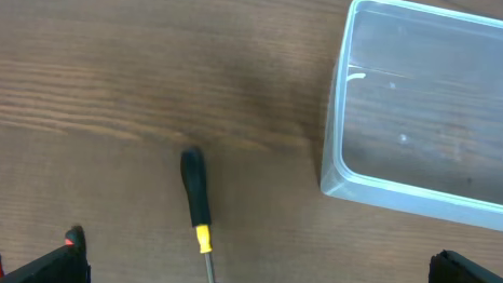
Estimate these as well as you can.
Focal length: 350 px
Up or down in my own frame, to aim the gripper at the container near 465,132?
down
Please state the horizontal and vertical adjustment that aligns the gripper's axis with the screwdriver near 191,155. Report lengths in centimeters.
left 6.8 cm / down 9.0 cm
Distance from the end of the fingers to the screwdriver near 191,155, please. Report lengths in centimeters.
26.2 cm
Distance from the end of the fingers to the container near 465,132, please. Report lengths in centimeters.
37.8 cm
